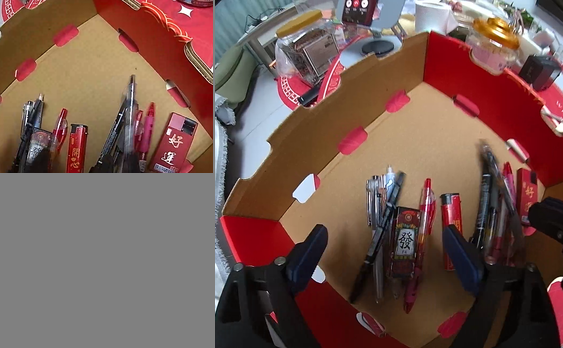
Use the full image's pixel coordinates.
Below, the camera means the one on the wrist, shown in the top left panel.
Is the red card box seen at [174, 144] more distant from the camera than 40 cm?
No
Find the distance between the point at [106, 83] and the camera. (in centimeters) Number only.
21.2
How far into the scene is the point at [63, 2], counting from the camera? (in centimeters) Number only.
19.7
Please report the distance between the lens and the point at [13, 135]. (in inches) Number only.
8.5
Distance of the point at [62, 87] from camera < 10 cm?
No
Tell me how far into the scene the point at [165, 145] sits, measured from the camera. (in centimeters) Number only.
16.7
